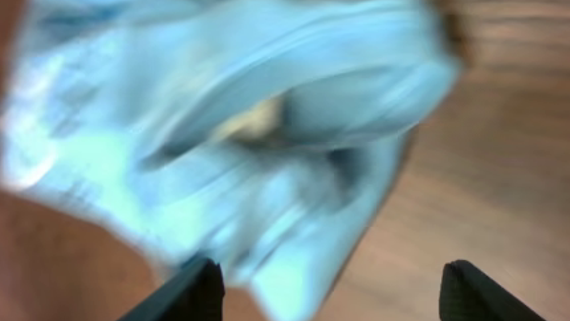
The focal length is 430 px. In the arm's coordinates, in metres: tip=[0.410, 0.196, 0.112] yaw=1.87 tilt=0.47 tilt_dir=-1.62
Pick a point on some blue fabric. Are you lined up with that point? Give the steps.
Blue fabric: at (172, 33)
Spot straight below the gripper: (440, 140)
Offset right in the picture ≈ -0.107 m
Offset up in the picture ≈ 0.046 m
Picture right, in the arm's axes = (cos(yaw), sin(yaw)) = (cos(1.87), sin(1.87)) = (-0.295, 0.956)
Picture up, in the arm's axes = (-sin(yaw), cos(yaw)) = (-0.956, -0.295)
Move = offset right × picture right + offset up × picture up = -0.107 × (-0.295, 0.956) + 0.046 × (-0.956, -0.295) = (-0.012, -0.116) m
Target = tip + move = (0.410, 0.196) + (-0.012, -0.116) = (0.398, 0.080) m
Length of the move = √((-0.012)² + (-0.116)²) = 0.117 m
Lined up (within 0.02 m)? 0.117 ≥ 0.02, so no
